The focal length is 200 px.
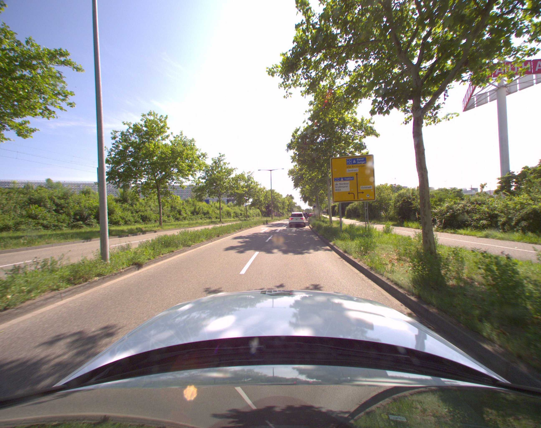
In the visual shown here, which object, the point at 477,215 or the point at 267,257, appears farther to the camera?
the point at 477,215

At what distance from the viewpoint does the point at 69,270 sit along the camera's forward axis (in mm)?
4847

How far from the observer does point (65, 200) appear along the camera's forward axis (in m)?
28.0

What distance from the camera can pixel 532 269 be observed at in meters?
4.20

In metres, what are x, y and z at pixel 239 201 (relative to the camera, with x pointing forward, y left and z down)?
(54.46, 9.35, -3.07)

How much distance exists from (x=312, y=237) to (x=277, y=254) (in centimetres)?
577

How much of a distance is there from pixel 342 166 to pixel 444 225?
8168 mm

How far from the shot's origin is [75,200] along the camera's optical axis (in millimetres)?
28951

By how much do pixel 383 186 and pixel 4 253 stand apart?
100 ft

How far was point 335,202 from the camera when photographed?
14078 millimetres

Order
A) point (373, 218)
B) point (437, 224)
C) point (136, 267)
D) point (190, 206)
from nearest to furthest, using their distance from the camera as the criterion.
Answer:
point (136, 267) < point (437, 224) < point (373, 218) < point (190, 206)

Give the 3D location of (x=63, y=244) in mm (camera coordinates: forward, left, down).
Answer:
(11071, 11508, 1687)

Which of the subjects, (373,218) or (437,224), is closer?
(437,224)

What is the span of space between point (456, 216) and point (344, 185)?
7.29 m

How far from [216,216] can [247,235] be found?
45.9m

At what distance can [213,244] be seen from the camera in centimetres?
1055

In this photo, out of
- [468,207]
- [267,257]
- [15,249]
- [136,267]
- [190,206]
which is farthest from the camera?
[190,206]

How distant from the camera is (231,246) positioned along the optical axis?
9.70 metres

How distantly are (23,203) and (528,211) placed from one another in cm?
4405

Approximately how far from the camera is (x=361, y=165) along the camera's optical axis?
13185 mm

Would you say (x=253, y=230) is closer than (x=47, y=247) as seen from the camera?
No

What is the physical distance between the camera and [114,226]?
1140 inches

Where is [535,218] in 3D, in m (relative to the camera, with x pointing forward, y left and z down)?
(9.06, -11.70, 0.25)
